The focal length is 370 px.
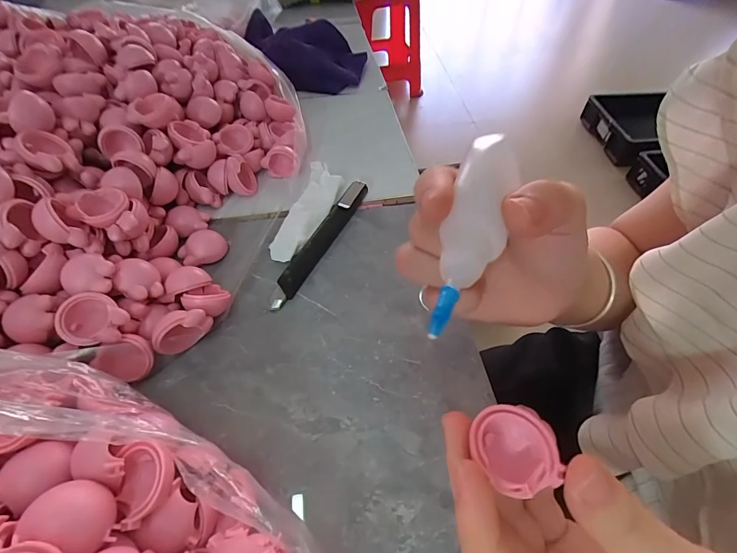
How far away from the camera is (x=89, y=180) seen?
25.6 cm

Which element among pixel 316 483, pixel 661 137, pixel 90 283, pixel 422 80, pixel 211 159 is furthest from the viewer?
pixel 422 80

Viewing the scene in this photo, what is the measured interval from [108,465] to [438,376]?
0.166m

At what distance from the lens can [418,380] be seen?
0.222m

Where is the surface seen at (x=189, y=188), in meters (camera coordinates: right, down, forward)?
(-0.144, -0.071, 0.294)

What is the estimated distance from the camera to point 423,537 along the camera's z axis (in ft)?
0.575

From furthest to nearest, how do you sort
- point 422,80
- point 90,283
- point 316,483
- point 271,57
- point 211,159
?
point 422,80
point 271,57
point 211,159
point 90,283
point 316,483

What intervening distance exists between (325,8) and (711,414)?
2.489 feet

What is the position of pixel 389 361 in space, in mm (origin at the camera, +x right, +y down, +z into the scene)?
(13, 53, 230)

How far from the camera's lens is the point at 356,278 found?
267mm

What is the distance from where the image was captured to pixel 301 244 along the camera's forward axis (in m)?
0.280

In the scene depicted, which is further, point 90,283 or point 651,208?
point 651,208

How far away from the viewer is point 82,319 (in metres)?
0.211

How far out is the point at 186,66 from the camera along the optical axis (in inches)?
13.02

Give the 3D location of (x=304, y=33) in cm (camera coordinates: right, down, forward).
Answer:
(-7.4, -27.8, 42.1)

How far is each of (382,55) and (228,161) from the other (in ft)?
8.034

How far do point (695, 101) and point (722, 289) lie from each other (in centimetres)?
11.7

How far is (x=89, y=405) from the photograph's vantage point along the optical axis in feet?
0.553

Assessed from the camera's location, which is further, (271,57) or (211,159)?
(271,57)

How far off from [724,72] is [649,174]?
1594mm

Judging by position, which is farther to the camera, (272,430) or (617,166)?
(617,166)

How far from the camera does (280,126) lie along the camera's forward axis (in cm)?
35.2

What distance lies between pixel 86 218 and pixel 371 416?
212 millimetres
